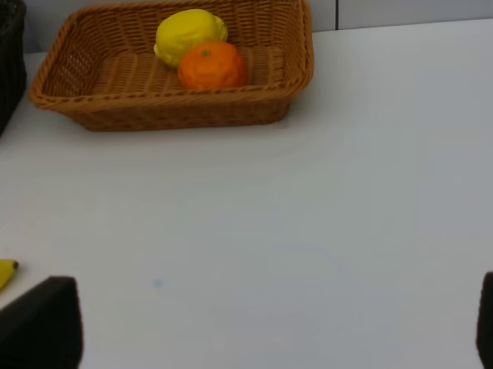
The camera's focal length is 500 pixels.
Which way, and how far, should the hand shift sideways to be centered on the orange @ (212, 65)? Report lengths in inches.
Left 2.4in.

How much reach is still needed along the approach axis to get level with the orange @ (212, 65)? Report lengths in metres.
0.434m.

